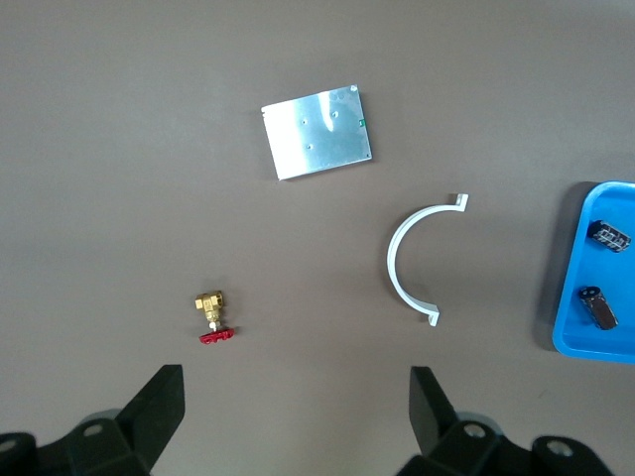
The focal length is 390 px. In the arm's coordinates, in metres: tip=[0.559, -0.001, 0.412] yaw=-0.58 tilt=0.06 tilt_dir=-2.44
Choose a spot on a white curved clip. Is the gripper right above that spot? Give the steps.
White curved clip: at (424, 307)
Going straight down, the gripper lands at: (318, 243)
Gap right in the image ≈ 0.155 m
Gap up in the image ≈ -0.097 m
Image right, in the arm's axes = (cos(yaw), sin(yaw)) = (cos(-0.58), sin(-0.58)) = (0.836, -0.548)
Image up, in the arm's axes = (-sin(yaw), cos(yaw)) = (0.548, 0.836)
Move = gap right × image right + gap up × image up = 0.155 × (0.836, -0.548) + (-0.097) × (0.548, 0.836) = (0.076, -0.166) m
Target = tip + move = (0.559, -0.001) + (0.076, -0.166) = (0.635, -0.167) m
Length of the move = √(0.076² + (-0.166)²) = 0.183 m
Lined up (within 0.02 m)? 0.183 ≥ 0.02, so no
